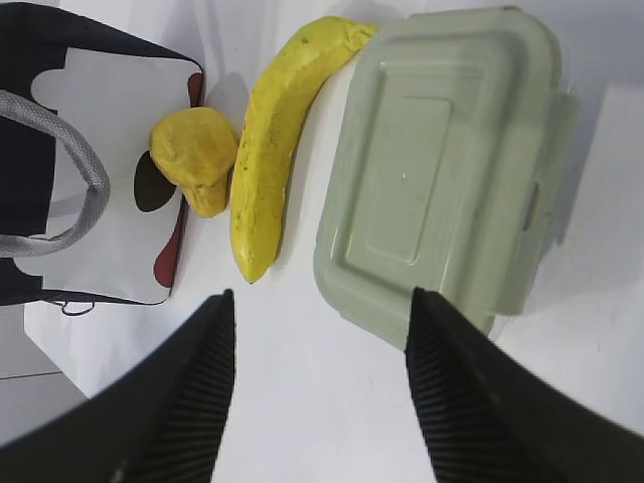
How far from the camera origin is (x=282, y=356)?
358 millimetres

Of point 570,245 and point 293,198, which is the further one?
point 293,198

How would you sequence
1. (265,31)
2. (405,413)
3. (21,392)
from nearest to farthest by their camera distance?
(405,413), (265,31), (21,392)

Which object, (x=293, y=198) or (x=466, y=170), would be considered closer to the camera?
(x=466, y=170)

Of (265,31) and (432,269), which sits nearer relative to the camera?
(432,269)

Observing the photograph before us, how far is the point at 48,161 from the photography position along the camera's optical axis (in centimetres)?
37.1

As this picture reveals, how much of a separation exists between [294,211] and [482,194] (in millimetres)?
190

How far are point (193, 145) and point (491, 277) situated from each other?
265 millimetres

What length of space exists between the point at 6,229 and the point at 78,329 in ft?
1.144

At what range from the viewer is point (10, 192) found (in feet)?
1.182

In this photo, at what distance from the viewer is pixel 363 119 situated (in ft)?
0.770

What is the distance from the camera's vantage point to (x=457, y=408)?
8.6cm

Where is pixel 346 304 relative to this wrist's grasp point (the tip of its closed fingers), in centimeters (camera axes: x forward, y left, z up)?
(11.5, -1.2, -1.4)

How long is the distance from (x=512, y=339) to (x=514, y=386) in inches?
6.75

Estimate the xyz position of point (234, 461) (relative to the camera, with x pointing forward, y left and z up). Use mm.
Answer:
(392, 70, -188)

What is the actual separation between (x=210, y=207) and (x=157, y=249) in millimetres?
80

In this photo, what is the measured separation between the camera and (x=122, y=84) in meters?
0.427

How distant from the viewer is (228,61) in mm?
451

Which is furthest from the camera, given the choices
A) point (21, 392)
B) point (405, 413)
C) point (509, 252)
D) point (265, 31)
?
point (21, 392)

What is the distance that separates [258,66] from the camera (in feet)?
1.356

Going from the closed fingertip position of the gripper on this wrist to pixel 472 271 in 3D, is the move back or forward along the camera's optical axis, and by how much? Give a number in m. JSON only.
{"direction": "forward", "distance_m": 0.069}

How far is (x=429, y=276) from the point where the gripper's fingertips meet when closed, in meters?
0.093

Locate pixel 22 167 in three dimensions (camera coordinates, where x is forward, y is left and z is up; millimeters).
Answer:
(362, 219, 40)

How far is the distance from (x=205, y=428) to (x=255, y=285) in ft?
0.965

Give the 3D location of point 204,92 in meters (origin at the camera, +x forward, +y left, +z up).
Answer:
(0.479, 0.115, 0.126)

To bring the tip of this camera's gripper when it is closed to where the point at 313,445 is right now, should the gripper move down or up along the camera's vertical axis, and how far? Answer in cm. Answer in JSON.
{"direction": "down", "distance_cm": 12.2}

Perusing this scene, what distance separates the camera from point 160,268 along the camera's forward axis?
466 millimetres
